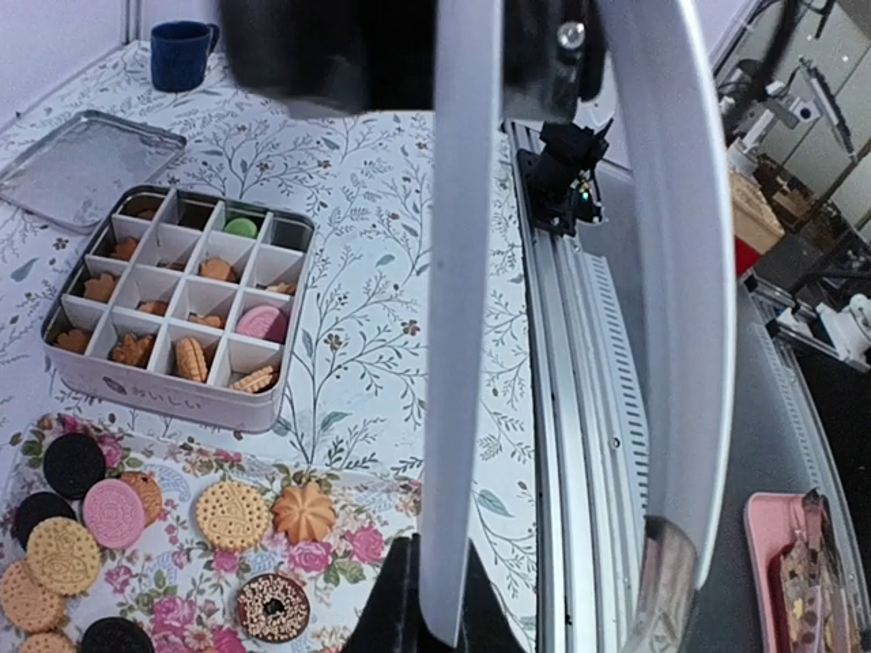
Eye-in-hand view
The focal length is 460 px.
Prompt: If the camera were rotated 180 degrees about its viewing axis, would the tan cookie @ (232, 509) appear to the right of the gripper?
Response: yes

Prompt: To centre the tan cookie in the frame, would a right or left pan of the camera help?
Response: left

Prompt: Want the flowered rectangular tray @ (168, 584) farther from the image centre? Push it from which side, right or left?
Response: right

